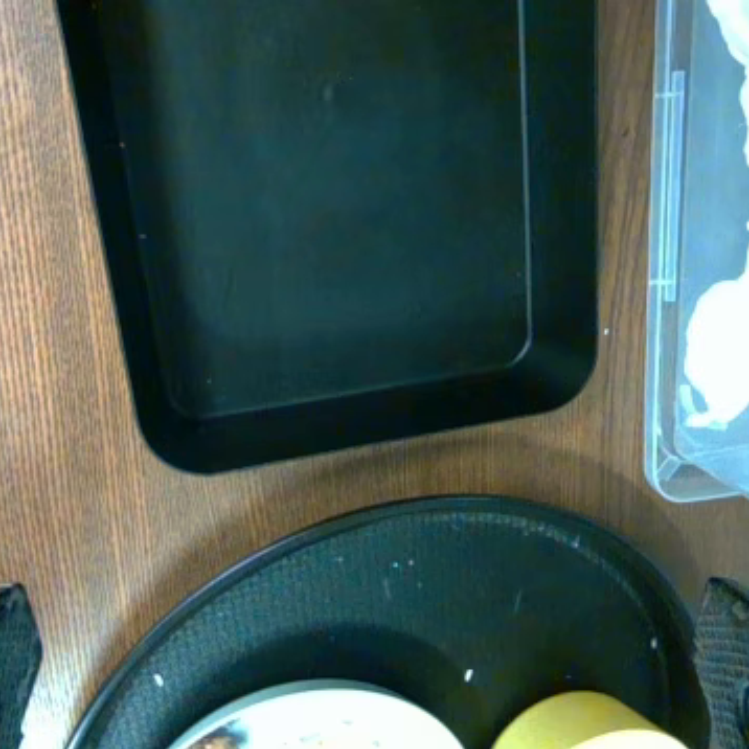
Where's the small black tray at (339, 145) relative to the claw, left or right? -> left
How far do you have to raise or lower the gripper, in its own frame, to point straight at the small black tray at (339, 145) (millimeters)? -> 36 mm up
